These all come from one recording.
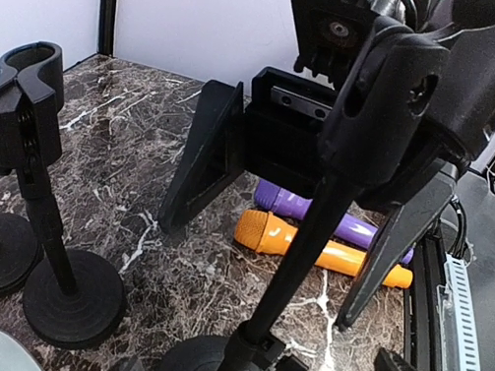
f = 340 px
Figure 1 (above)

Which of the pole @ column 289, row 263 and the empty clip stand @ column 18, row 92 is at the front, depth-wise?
pole
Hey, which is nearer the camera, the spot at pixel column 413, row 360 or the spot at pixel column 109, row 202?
spot at pixel column 413, row 360
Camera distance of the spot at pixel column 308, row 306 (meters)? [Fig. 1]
0.356
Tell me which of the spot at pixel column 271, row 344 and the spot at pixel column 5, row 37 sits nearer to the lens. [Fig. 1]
spot at pixel column 271, row 344
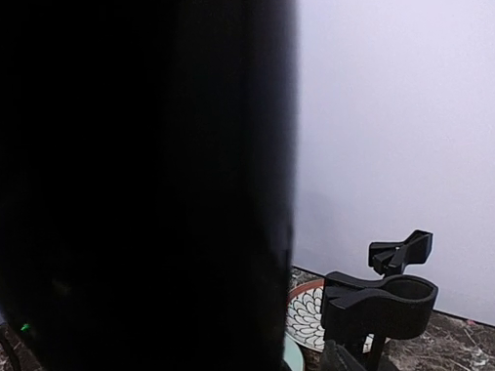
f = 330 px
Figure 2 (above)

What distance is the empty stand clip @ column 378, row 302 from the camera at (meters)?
0.234
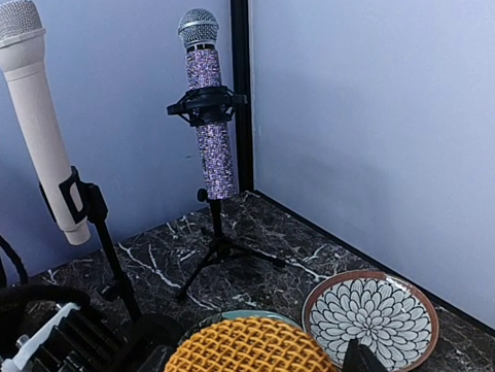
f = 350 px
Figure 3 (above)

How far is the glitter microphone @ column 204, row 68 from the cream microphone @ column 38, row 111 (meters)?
0.207
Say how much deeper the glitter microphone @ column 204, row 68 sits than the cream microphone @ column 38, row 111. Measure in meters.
0.147
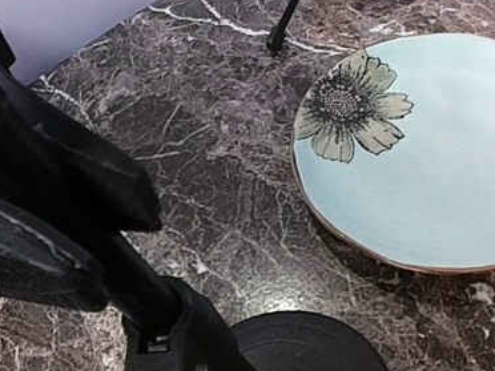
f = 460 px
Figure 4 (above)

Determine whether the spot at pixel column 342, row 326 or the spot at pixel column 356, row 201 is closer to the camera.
spot at pixel column 342, row 326
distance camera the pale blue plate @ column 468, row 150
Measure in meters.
0.270
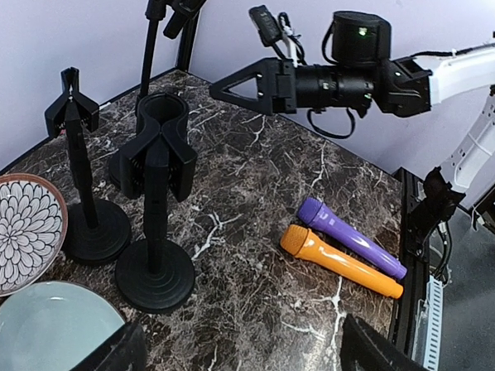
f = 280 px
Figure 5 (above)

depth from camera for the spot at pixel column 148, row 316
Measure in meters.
0.316
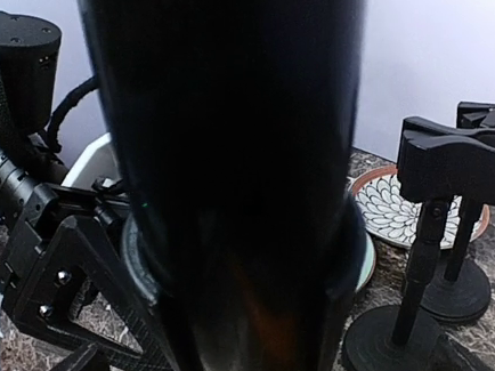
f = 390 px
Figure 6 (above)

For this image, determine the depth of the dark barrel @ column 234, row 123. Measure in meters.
0.047
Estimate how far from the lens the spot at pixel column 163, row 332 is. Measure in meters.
0.074
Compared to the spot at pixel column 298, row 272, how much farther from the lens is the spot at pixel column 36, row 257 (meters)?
0.096
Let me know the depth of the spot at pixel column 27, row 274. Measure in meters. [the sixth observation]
0.159
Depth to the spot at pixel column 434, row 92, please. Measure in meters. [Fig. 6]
0.591
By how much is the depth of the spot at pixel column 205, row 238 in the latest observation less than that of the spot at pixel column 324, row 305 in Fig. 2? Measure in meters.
0.196
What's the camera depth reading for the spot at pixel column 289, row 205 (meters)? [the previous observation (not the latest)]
0.514
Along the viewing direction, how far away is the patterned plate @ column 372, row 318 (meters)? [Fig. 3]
0.494
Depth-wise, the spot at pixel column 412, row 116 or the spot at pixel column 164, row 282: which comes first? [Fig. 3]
spot at pixel column 412, row 116
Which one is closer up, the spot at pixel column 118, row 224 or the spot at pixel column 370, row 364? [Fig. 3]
spot at pixel column 370, row 364
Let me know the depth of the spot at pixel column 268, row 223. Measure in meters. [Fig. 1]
0.371
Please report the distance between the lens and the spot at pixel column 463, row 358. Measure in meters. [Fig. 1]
0.327
